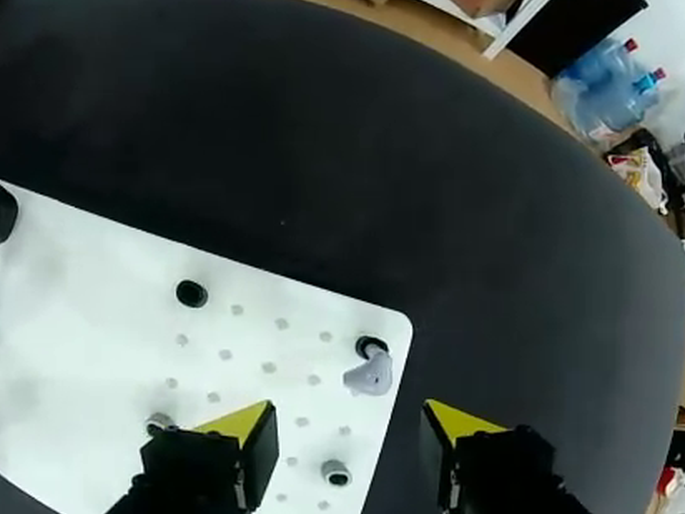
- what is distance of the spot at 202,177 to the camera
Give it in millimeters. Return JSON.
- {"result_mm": 157}
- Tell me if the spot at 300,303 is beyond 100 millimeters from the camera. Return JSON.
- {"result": true}
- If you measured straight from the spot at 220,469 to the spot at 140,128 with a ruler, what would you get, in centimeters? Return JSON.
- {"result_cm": 16.5}
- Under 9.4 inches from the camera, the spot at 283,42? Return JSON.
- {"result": true}
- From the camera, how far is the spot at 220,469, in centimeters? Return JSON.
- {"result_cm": 6.7}
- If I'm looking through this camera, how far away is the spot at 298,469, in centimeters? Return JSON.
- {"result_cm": 13.5}
